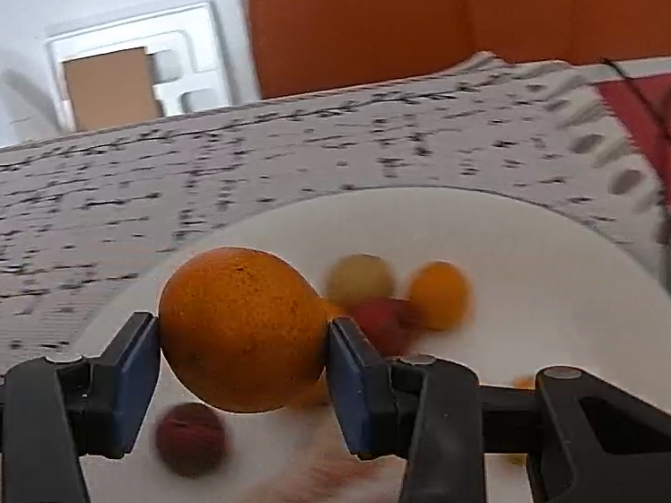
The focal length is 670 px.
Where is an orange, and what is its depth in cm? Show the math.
Pixel: (244, 323)
Edge pixels: (243, 249), (243, 412)
Size in pixels = 412 − 249 = 163 px
Actual size ≈ 3.3 cm
Distance from the camera = focal length × actual size ÷ size in pixels = 670 × 3.3 ÷ 163 = 13.6 cm
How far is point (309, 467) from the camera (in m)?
0.186
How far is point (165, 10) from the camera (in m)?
1.706
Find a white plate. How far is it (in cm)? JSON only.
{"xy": [558, 295], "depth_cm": 21.8}
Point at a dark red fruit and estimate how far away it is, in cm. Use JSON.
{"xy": [189, 437], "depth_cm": 20.3}
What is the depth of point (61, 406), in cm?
8.0
